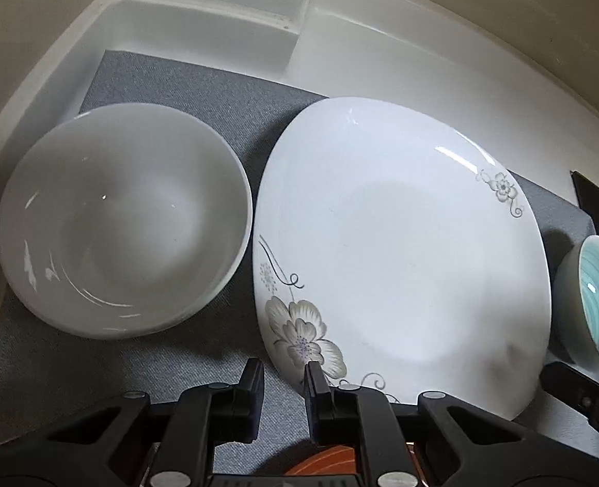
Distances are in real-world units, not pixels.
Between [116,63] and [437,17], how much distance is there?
1.048ft

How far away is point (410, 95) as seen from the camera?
0.34 m

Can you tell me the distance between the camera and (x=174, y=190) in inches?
7.96

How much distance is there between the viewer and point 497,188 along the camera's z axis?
27.2 centimetres

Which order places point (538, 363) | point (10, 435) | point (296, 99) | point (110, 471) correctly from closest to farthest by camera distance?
point (110, 471), point (10, 435), point (538, 363), point (296, 99)

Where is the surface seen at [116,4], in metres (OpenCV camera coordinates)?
(-0.133, -0.182, 0.228)

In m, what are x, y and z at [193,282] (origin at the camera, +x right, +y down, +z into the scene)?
(-0.048, 0.017, 0.173)

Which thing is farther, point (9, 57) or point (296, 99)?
point (296, 99)

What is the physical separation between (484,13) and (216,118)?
321 mm

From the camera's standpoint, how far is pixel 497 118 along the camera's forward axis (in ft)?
1.23

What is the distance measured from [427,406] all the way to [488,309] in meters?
0.19

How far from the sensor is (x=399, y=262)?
24.6cm

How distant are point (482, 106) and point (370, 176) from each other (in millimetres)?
218

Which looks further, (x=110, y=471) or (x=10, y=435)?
(x=10, y=435)

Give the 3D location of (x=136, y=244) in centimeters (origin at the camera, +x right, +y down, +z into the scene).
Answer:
(-8.9, -0.1, 20.0)

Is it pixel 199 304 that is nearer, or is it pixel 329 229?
pixel 199 304

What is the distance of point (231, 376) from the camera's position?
19.6 cm

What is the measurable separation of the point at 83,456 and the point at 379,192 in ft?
0.78

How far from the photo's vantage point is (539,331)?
231 millimetres

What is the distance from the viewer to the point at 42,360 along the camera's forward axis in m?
0.17

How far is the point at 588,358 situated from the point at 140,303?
1.037 ft

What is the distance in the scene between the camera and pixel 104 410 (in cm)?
8.0

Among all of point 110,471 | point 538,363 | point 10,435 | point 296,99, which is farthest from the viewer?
point 296,99
